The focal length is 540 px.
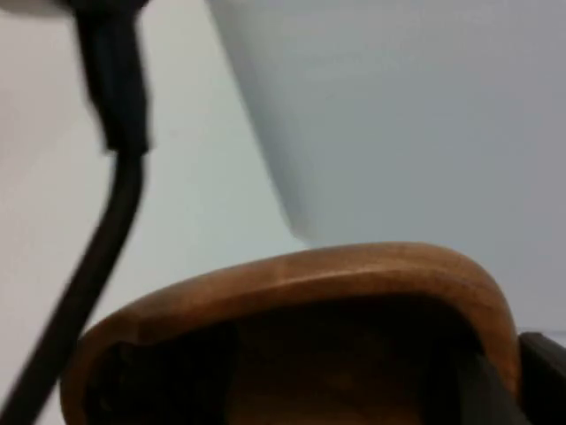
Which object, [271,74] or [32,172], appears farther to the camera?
[271,74]

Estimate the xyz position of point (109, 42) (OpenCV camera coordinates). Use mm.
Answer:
(-29, -31, 93)

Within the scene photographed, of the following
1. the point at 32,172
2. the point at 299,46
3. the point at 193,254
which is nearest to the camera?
the point at 32,172

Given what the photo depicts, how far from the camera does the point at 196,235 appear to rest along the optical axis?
45.3 centimetres

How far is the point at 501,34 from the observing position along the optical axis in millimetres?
422

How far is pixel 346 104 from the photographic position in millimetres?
509

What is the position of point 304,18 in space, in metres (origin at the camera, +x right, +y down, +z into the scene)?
(0.020, -0.184, 0.476)

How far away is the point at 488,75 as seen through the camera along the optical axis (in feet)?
1.456

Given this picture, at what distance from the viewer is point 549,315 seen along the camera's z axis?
1.861 ft

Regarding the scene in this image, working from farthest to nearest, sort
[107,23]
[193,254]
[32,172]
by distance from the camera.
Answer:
[193,254] → [32,172] → [107,23]

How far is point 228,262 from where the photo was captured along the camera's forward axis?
493 mm

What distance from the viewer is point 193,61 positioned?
457mm

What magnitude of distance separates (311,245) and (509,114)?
0.893 feet

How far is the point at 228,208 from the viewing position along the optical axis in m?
0.495

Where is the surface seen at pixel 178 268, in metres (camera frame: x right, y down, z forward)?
(-0.083, 0.033, 0.432)

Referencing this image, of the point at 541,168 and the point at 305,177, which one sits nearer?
the point at 541,168

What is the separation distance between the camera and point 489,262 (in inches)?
21.90

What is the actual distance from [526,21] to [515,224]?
19.1 centimetres

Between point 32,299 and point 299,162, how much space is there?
0.324 metres

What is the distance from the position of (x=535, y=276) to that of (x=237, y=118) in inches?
13.20

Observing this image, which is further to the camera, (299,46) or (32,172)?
(299,46)

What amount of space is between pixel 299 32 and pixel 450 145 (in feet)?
0.559

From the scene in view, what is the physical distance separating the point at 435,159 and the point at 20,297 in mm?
367
